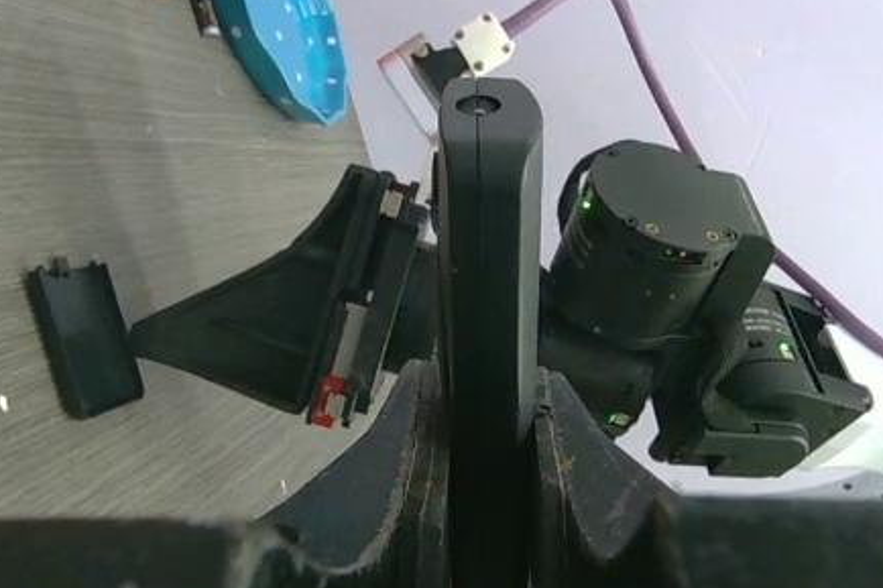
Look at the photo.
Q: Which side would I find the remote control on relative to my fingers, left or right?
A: left
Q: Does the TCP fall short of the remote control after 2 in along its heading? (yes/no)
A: yes
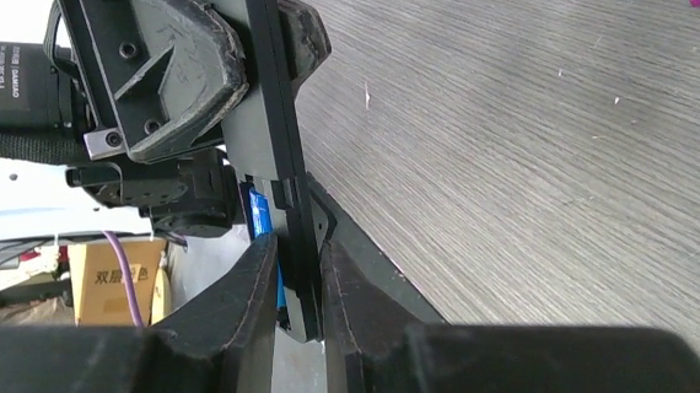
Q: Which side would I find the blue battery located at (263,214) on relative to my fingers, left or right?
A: left
